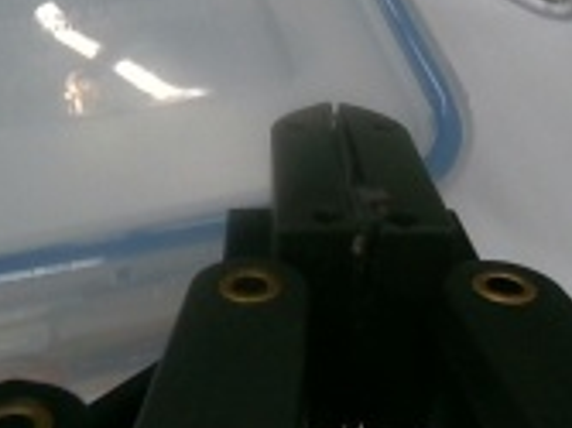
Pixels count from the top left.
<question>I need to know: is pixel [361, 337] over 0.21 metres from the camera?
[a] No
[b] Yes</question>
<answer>[a]</answer>
